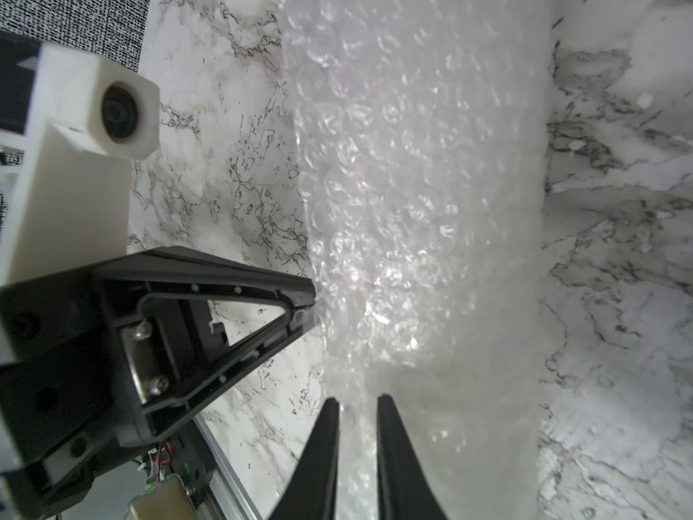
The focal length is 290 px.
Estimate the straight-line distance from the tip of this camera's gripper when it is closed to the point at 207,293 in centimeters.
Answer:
7.2

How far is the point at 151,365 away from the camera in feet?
0.379

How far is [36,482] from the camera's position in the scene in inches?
3.63

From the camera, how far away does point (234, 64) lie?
0.271 m

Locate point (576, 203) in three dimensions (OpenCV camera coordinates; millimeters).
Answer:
(99, -23, 122)

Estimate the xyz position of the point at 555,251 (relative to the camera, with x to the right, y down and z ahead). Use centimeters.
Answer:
(9.3, -0.3, 12.7)

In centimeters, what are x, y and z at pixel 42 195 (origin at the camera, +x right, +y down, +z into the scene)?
(-10.4, -2.1, 10.2)

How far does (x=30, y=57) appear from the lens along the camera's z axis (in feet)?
0.318

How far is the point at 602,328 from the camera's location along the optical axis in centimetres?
11.8

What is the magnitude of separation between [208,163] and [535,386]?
1.035 feet

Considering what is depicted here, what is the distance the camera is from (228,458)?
277 mm

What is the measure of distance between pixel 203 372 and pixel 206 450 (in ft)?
0.759

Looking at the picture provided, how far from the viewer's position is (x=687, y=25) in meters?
0.102

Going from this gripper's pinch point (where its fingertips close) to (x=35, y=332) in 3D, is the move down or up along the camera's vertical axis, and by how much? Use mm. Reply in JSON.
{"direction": "up", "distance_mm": 28}

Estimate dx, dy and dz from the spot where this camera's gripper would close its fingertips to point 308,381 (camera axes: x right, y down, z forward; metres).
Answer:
(-0.031, 0.034, 0.119)

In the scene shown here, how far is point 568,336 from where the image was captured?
0.409 feet

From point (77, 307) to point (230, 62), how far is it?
25.8cm

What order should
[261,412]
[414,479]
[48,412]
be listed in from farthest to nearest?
[261,412] > [48,412] > [414,479]

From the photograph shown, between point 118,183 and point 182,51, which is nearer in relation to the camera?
point 118,183

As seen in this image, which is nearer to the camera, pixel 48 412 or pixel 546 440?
pixel 48 412

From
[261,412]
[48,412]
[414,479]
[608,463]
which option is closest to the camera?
[414,479]

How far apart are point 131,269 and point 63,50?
0.070 m

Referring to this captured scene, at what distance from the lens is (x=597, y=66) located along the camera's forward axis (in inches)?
4.61

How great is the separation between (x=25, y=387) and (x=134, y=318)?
31 mm

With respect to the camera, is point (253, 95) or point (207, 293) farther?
point (253, 95)

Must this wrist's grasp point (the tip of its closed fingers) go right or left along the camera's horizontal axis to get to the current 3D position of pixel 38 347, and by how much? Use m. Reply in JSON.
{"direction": "left", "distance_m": 0.093}

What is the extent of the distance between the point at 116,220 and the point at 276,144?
0.449 ft
